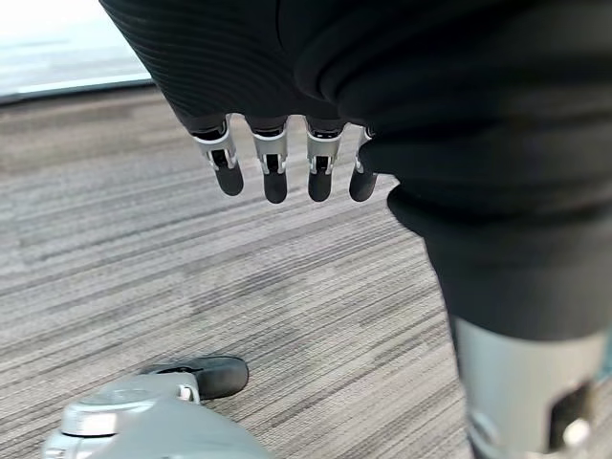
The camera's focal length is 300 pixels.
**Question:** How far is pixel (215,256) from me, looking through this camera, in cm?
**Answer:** 59.3cm

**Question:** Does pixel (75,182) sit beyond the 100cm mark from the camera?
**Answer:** Nope

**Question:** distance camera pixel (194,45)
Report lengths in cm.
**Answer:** 7.1cm

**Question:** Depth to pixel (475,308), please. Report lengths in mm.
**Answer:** 64mm

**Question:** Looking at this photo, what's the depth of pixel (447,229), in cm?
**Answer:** 6.1cm

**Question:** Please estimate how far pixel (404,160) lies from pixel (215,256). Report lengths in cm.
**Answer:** 57.4cm

